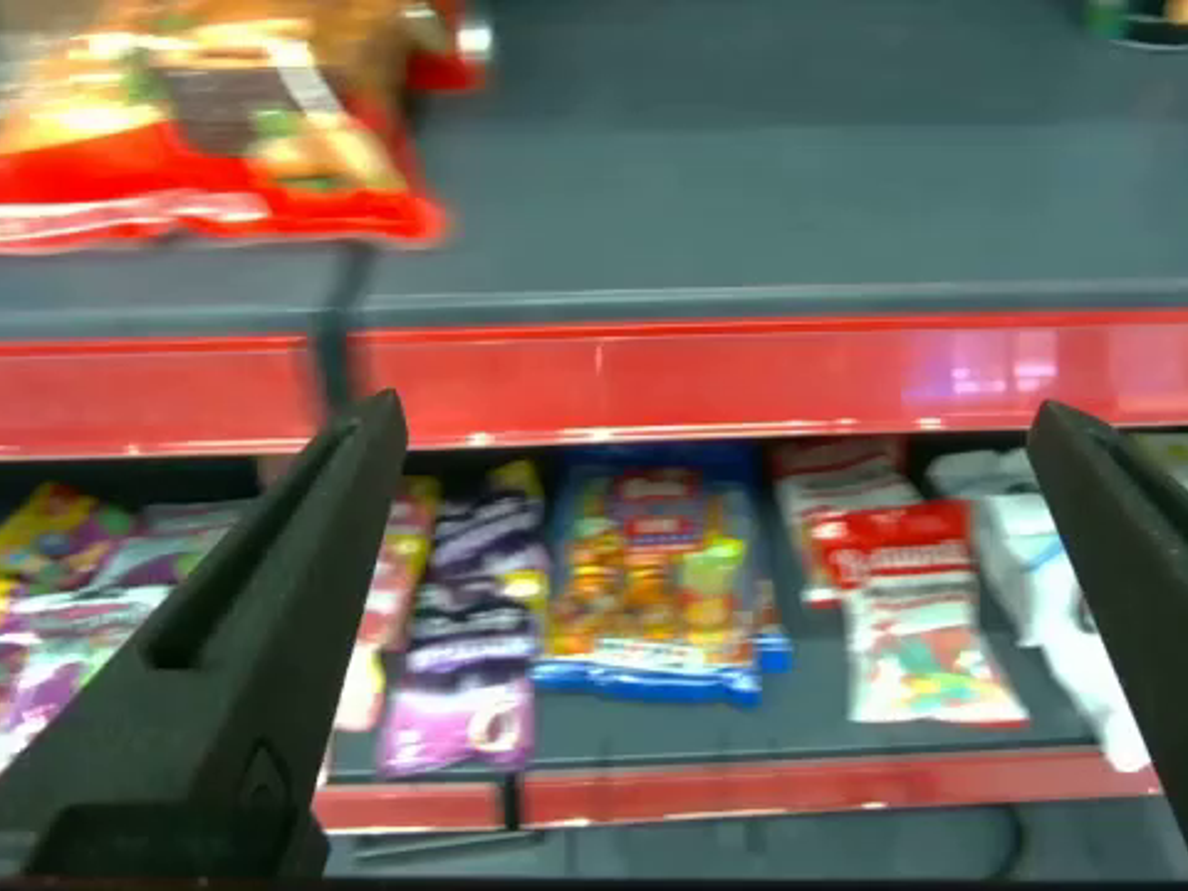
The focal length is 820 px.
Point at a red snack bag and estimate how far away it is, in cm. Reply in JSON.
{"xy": [897, 548], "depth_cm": 58.9}
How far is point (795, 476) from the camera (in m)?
0.649
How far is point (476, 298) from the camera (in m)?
0.245
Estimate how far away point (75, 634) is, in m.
0.567
